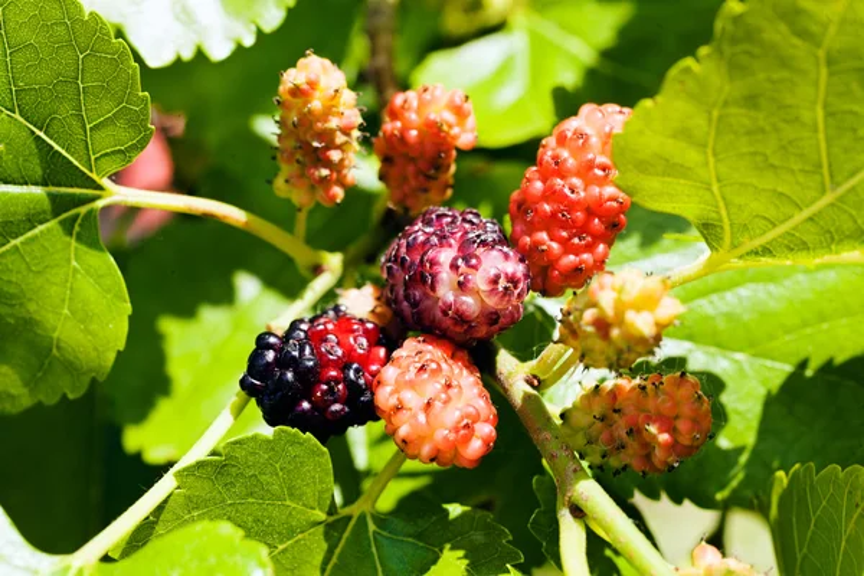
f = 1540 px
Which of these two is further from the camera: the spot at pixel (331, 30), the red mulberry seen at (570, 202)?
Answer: the spot at pixel (331, 30)
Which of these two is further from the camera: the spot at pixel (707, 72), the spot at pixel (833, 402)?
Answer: the spot at pixel (833, 402)
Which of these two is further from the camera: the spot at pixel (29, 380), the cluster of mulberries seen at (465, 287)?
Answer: the spot at pixel (29, 380)
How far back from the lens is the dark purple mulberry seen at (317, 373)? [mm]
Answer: 167 millimeters
